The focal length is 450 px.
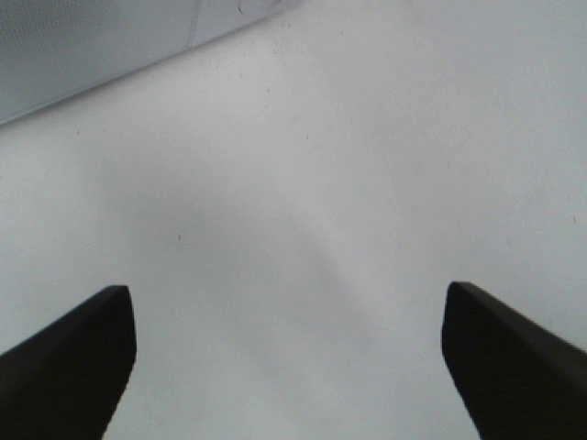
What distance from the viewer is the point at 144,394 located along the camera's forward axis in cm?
24.8

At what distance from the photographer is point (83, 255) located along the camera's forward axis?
0.258m

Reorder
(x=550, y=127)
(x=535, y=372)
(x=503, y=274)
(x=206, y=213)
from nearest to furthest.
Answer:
(x=535, y=372)
(x=206, y=213)
(x=503, y=274)
(x=550, y=127)

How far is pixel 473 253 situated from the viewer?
1.140ft

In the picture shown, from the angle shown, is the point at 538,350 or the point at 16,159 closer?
the point at 538,350

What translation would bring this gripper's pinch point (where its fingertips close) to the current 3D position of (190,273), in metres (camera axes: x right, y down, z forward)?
(-0.061, 0.012, 0.151)

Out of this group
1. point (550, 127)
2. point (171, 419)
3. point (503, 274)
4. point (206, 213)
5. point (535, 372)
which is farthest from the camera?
point (550, 127)

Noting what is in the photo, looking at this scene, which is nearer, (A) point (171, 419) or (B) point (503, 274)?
(A) point (171, 419)

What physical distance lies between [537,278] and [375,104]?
187mm

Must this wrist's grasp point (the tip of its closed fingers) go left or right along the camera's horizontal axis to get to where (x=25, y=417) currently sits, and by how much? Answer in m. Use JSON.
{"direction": "left", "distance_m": 0.042}

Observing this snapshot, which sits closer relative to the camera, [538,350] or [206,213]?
[538,350]

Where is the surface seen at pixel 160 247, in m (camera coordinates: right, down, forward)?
(-0.078, 0.029, 0.270)

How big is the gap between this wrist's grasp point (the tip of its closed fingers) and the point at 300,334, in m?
0.176

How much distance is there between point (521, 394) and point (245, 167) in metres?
0.240

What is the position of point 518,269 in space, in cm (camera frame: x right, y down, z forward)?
(17.7, 5.4, 35.7)

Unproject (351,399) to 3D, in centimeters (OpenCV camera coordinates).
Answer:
(3.8, 12.6, 28.8)

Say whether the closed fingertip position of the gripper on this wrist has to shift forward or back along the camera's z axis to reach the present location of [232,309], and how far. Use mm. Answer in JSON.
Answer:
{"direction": "forward", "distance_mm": 153}

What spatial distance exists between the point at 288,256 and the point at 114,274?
107 mm

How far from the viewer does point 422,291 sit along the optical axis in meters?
0.324

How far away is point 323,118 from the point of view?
0.340 metres

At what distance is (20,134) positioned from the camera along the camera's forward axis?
27.1 centimetres

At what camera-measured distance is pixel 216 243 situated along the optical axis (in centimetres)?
28.2

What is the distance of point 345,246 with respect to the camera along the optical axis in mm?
316

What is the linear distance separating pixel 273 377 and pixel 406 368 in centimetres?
9.3

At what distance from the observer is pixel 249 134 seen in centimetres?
31.5

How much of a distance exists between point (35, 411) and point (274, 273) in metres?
0.223
